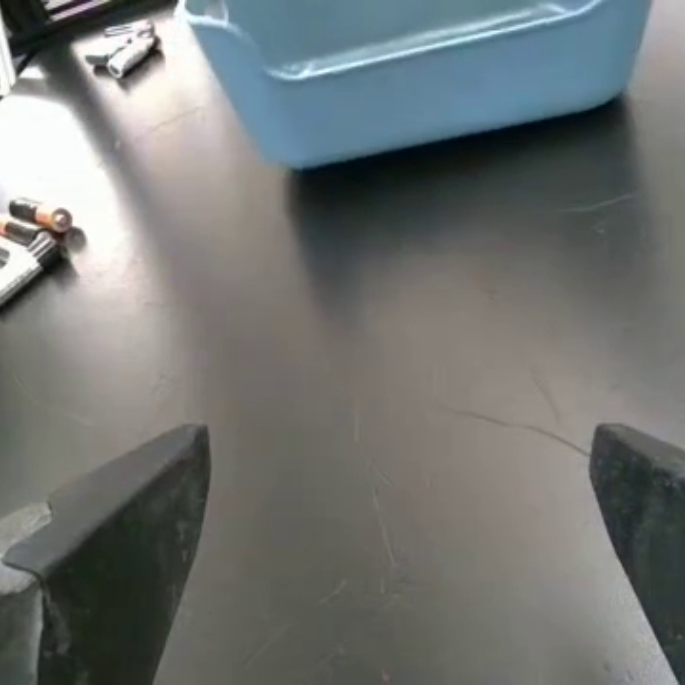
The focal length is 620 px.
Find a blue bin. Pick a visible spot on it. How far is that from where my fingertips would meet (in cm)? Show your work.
Where the fingertips would meet: at (399, 454), depth ≈ 10.9 cm
Blue bin: at (356, 77), depth ≈ 26.5 cm
Forward = object depth - fingertip depth = 26.5 - 10.9 = 15.6 cm
Right of the fingertips ≈ -0.3 cm
Down from the fingertips ≈ -13.5 cm
Straight-line distance = √(forward² + right² + down²) = √(15.6² + (-0.3)² + (-13.5)²) = 20.6 cm
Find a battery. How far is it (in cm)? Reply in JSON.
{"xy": [52, 217], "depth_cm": 34.7}
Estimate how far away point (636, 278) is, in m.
0.214
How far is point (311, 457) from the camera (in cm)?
20.5
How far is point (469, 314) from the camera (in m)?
0.226
